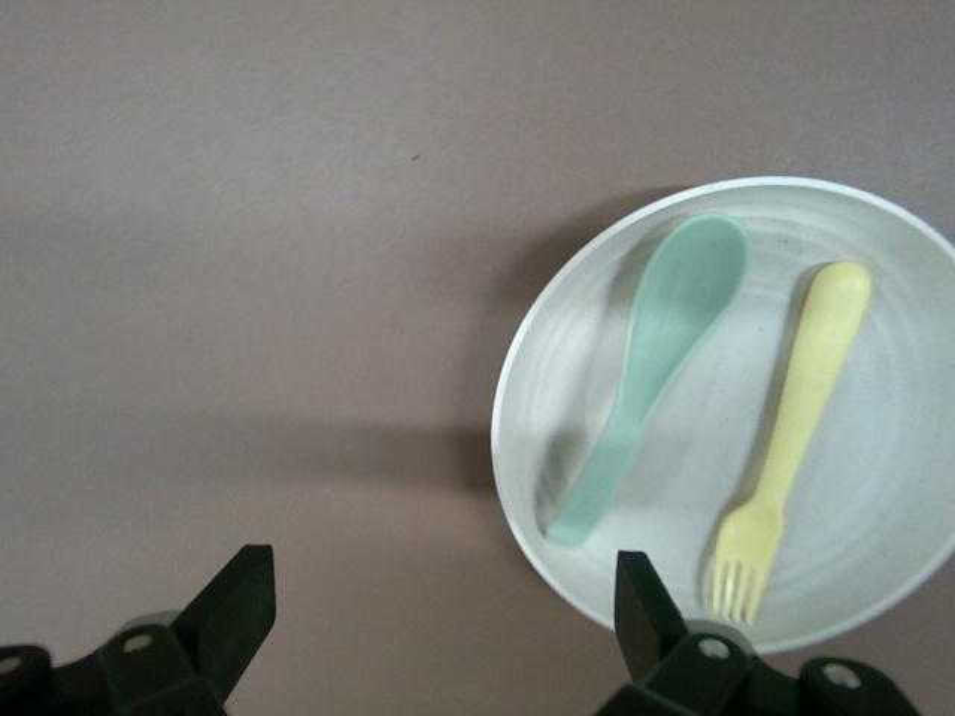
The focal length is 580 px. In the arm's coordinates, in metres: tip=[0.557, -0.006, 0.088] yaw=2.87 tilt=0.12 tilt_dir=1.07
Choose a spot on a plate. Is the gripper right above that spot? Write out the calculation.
Plate: pixel (896, 492)
Where the gripper would land: (464, 459)
Gap right in the picture ≈ 0.188 m
Gap up in the picture ≈ -0.017 m
Picture right, in the arm's axes = (cos(yaw), sin(yaw)) = (cos(2.87), sin(2.87)) = (-0.963, 0.268)
Picture up, in the arm's axes = (-sin(yaw), cos(yaw)) = (-0.268, -0.963)
Move = gap right × picture right + gap up × picture up = 0.188 × (-0.963, 0.268) + (-0.017) × (-0.268, -0.963) = (-0.176, 0.067) m
Target = tip + move = (0.557, -0.006) + (-0.176, 0.067) = (0.381, 0.061) m
Distance to move = √((-0.176)² + 0.067²) = 0.188 m
Lined up (within 0.02 m)? 0.188 ≥ 0.02, so no
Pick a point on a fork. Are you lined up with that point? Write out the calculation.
Fork: pixel (791, 439)
Where the gripper would land: (464, 459)
Gap right in the picture ≈ 0.139 m
Gap up in the picture ≈ 0.011 m
Picture right, in the arm's axes = (cos(yaw), sin(yaw)) = (cos(2.87), sin(2.87)) = (-0.963, 0.268)
Picture up, in the arm's axes = (-sin(yaw), cos(yaw)) = (-0.268, -0.963)
Move = gap right × picture right + gap up × picture up = 0.139 × (-0.963, 0.268) + 0.011 × (-0.268, -0.963) = (-0.137, 0.027) m
Target = tip + move = (0.557, -0.006) + (-0.137, 0.027) = (0.420, 0.021) m
Distance to move = √((-0.137)² + 0.027²) = 0.140 m
Lined up (within 0.02 m)? 0.140 ≥ 0.02, so no
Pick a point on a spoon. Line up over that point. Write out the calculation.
Spoon: pixel (658, 360)
Where the gripper would land: (464, 459)
Gap right in the picture ≈ 0.079 m
Gap up in the picture ≈ 0.047 m
Picture right, in the arm's axes = (cos(yaw), sin(yaw)) = (cos(2.87), sin(2.87)) = (-0.963, 0.268)
Picture up, in the arm's axes = (-sin(yaw), cos(yaw)) = (-0.268, -0.963)
Move = gap right × picture right + gap up × picture up = 0.079 × (-0.963, 0.268) + 0.047 × (-0.268, -0.963) = (-0.089, -0.024) m
Target = tip + move = (0.557, -0.006) + (-0.089, -0.024) = (0.468, -0.030) m
Distance to move = √((-0.089)² + (-0.024)²) = 0.092 m
Lined up before moving (within 0.02 m)? 0.092 ≥ 0.02, so no
